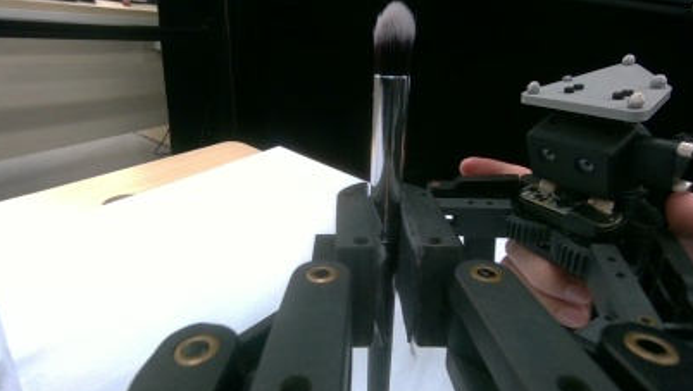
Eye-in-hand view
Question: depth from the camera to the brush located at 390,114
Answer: 0.087 m

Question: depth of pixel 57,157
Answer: 1.605 m

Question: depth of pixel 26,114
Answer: 1.240 m

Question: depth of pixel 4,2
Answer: 1.057 m

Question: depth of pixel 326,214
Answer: 0.451 m

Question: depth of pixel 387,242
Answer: 0.093 m

